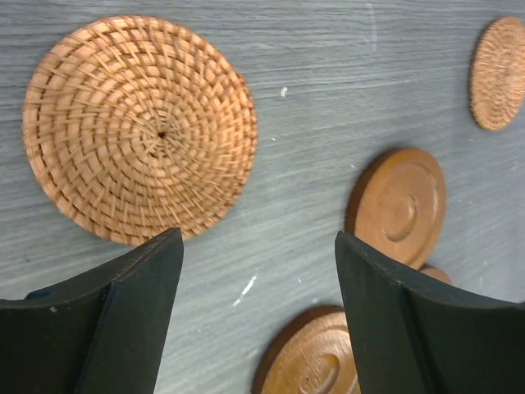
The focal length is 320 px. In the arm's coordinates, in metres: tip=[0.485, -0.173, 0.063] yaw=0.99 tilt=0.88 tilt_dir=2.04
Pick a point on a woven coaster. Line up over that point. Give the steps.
Woven coaster: at (141, 122)
Going straight down, the gripper lands at: (222, 218)
Gap right in the image ≈ -0.043 m
Gap up in the image ≈ 0.052 m
Image right, in the arm's axes = (cos(yaw), sin(yaw)) = (cos(0.99), sin(0.99)) = (0.549, 0.836)
Image up, in the arm's axes = (-sin(yaw), cos(yaw)) = (-0.836, 0.549)
Move = gap right · image right + gap up · image up = -0.043 · (0.549, 0.836) + 0.052 · (-0.836, 0.549) = (-0.067, -0.007) m
New position = tip + move = (0.485, -0.173) + (-0.067, -0.007) = (0.418, -0.180) m
Distance to move = √((-0.067)² + (-0.007)²) = 0.067 m
Lined up before the move (within 0.02 m)? 0.067 ≥ 0.02, so no
